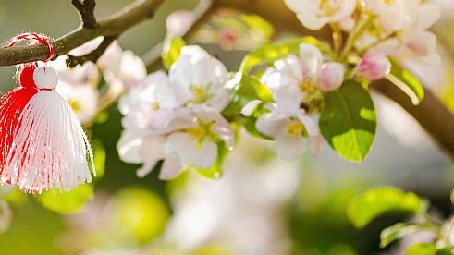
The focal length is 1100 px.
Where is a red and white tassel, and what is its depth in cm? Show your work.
Location: (37, 133)
Opposite edges: (24, 33), (44, 190)
Size in the image = sqrt((44 - 24)^2 + (190 - 33)^2) = 158 px
Real size: about 7.7 cm
Distance from the camera = focal length * real size / size in the image = 1100 * 7.7 / 158 = 53.6 cm
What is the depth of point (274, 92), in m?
0.57
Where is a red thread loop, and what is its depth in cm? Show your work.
Location: (34, 40)
Opposite edges: (11, 38), (55, 48)
Size in the image = sqrt((55 - 11)^2 + (48 - 38)^2) = 45 px
Real size: about 2.1 cm
Distance from the camera = focal length * real size / size in the image = 1100 * 2.1 / 45 = 51.3 cm
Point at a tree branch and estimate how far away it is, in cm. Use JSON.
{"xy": [40, 52], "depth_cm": 49.3}
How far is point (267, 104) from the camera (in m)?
0.58
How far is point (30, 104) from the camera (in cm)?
53.3
